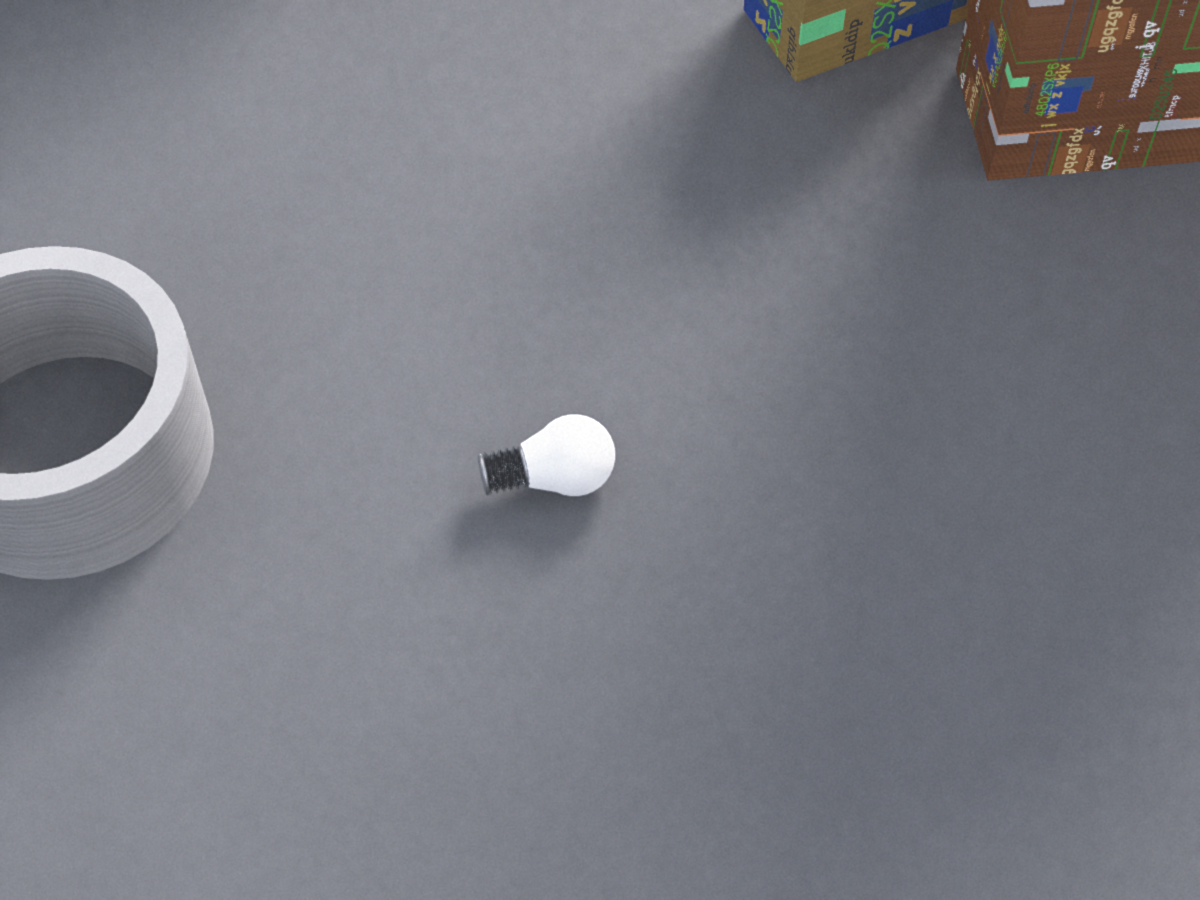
Operator: depth of the bulb at (554, 459)
No need to be exact.
Robot: 62 centimetres.
Operator: Work out how far the spot at (1029, 873) is from the camera's viewpoint. No need to be exact.
Robot: The depth is 57 centimetres.
Operator: What's the z-distance of the spot at (889, 313) from the camera? No need to be exact.
Robot: Roughly 67 centimetres.
Operator: Tell me the distance from the camera to the spot at (1182, 11). No need to be exact.
Robot: 64 centimetres or so.
Operator: the depth at the spot at (674, 290)? No need to be exact.
Robot: The camera is 68 centimetres from the spot at (674, 290).
Operator: Depth of the spot at (482, 464) from the viewer? No need to be exact.
Robot: Its depth is about 62 centimetres.
